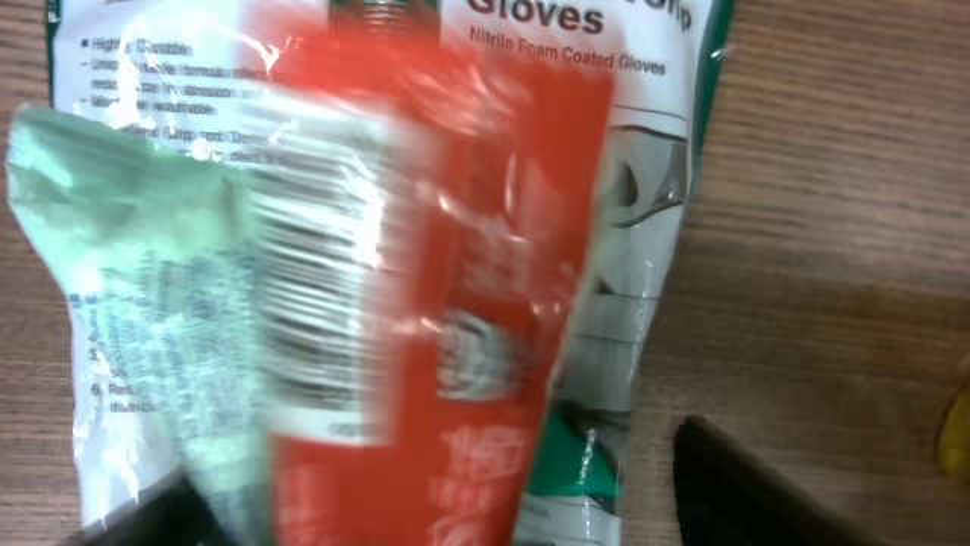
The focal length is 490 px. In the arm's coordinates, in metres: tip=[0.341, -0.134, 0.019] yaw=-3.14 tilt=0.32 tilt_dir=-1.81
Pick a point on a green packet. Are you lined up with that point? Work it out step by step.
Green packet: at (132, 211)
Spot straight below the gripper: (473, 389)
Offset right in the picture ≈ -0.052 m
Offset up in the picture ≈ 0.045 m
Picture right, in the arm's axes = (cos(yaw), sin(yaw)) = (cos(-3.14), sin(-3.14)) = (-1.000, -0.002)
Picture up, in the arm's axes = (-sin(yaw), cos(yaw)) = (0.002, -1.000)
Move = offset right × picture right + offset up × picture up = -0.052 × (-1.000, -0.002) + 0.045 × (0.002, -1.000) = (0.052, -0.045) m
Goal = tip + move = (0.341, -0.134) + (0.052, -0.045) = (0.393, -0.179) m
Length of the move = √(0.052² + (-0.045)²) = 0.069 m
Lined up (within 0.02 m)? 0.069 ≥ 0.02, so no
